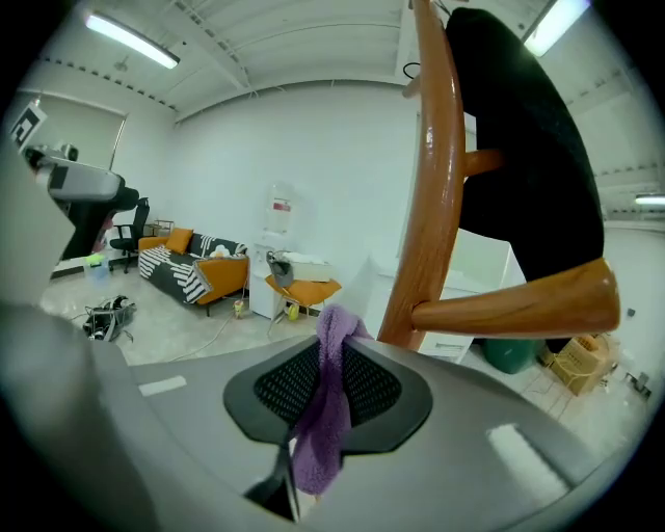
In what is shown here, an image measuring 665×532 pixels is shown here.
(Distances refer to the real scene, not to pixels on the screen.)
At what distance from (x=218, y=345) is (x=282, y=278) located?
0.75m

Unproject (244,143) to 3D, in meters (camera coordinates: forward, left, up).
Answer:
(1.503, 1.080, 1.413)

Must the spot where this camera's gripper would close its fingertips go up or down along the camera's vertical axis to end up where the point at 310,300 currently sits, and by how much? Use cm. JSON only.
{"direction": "down", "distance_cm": 21.1}

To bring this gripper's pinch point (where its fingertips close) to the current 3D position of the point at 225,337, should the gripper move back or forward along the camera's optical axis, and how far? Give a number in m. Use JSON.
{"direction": "forward", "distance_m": 0.942}

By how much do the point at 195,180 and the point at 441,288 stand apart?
113.57 inches

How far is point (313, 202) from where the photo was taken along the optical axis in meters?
1.48

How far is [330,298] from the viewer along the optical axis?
158.4 centimetres

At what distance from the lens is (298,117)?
136.1 cm

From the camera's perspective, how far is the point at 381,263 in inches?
44.50

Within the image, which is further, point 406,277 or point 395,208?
point 395,208

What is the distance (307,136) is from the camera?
1385 millimetres

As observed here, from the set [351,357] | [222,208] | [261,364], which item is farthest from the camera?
[222,208]

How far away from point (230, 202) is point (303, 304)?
1.60 metres

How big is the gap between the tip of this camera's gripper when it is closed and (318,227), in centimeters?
145.0

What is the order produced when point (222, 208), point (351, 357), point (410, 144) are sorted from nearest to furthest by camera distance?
1. point (351, 357)
2. point (410, 144)
3. point (222, 208)

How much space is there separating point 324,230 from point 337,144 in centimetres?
87.5

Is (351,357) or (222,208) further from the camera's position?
(222,208)

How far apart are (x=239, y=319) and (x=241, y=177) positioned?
1576 mm

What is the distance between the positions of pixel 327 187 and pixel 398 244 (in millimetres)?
867

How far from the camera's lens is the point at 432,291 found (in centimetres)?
8.9

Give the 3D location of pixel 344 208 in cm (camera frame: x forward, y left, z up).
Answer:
(143.8, -10.5, 48.6)

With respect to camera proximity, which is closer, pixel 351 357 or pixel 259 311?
pixel 351 357

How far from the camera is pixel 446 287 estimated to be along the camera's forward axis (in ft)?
3.03

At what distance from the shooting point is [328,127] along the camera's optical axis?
1.34 meters

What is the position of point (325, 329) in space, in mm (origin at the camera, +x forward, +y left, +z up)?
(99, 5, -47)

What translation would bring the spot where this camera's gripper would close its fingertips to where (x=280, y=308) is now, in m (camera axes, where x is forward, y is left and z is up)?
(1.439, 0.547, -0.451)

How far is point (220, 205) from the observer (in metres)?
1.67
